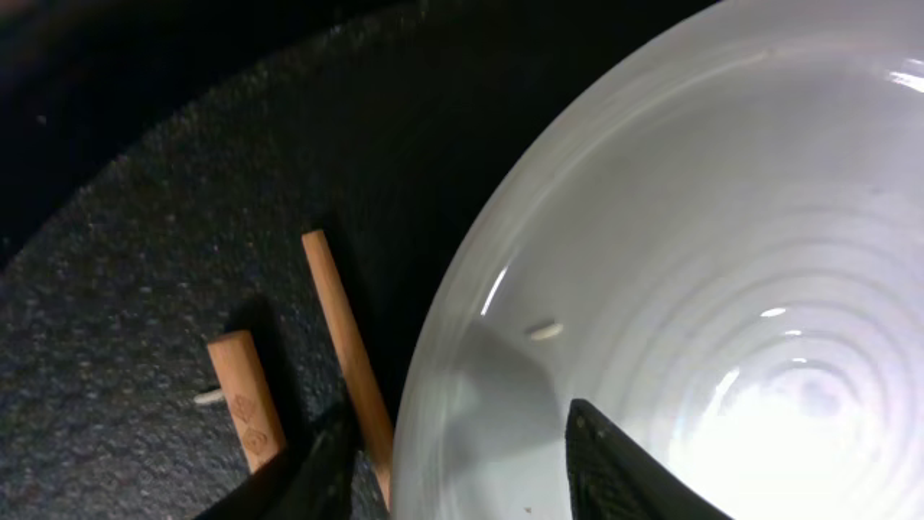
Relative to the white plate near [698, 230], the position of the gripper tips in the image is lower.
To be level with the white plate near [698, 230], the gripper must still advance 2.1cm.
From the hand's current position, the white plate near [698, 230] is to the right.
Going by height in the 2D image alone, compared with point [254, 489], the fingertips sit higher.
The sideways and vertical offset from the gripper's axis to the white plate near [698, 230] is 5.1cm right and 3.4cm up.
